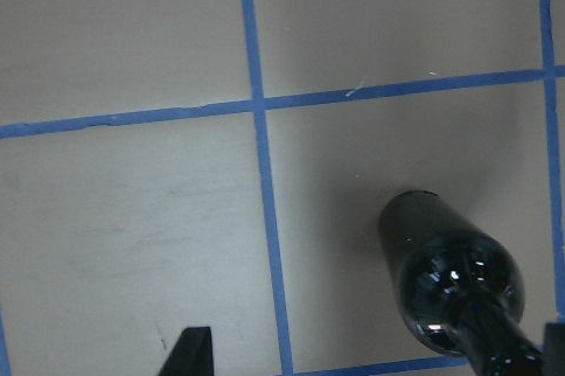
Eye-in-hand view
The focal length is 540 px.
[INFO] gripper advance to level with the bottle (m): 0.124
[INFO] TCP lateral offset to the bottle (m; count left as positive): -0.054
